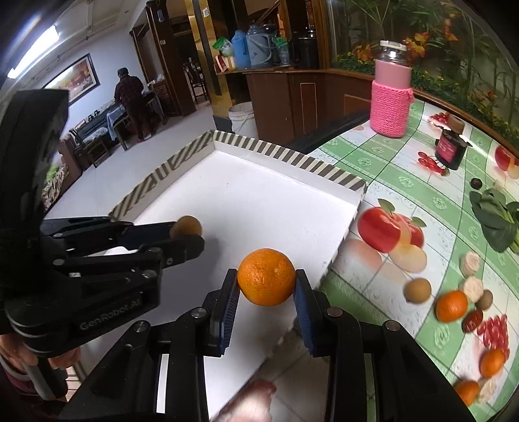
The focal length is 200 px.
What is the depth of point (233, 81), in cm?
154.1
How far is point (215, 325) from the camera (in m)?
0.07
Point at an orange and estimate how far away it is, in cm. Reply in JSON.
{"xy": [265, 273], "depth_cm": 10.2}
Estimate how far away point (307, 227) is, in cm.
19.1
